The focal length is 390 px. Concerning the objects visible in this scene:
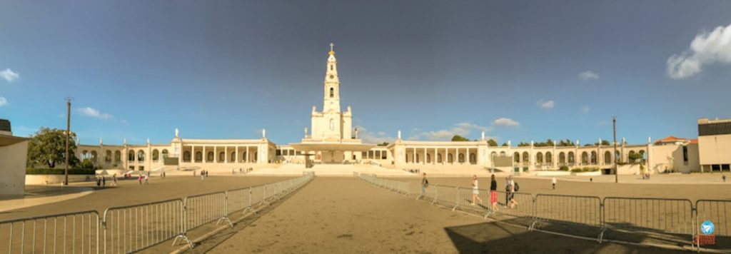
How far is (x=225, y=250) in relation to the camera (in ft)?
27.9

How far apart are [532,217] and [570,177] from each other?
51.6m

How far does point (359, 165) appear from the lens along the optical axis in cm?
7175

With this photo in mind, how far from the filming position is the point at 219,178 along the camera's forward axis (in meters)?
50.7

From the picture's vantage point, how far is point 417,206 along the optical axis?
17000 millimetres

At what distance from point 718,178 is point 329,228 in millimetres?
57915

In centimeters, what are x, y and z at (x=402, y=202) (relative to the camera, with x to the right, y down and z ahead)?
(176, 357, 1841)

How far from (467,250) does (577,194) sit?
19.7 metres

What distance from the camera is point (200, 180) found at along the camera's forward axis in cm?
4481

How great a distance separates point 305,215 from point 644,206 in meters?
14.8

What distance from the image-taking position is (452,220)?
504 inches

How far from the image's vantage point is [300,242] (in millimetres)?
9445

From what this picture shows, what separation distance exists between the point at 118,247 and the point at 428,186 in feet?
58.8

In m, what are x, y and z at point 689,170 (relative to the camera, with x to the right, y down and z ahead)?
(57.16, 7.63, 69.19)

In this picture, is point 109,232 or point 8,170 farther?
point 8,170

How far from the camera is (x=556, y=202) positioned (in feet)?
63.9

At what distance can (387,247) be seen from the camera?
8.88 m

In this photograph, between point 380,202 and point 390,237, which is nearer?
point 390,237

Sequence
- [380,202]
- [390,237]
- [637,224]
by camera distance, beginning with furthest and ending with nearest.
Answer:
[380,202] > [637,224] > [390,237]

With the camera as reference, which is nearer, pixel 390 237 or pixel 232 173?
pixel 390 237

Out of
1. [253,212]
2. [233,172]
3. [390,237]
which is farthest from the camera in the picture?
[233,172]

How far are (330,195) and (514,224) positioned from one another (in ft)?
39.7

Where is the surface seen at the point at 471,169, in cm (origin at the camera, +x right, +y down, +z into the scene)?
(2047, 820, 7569)
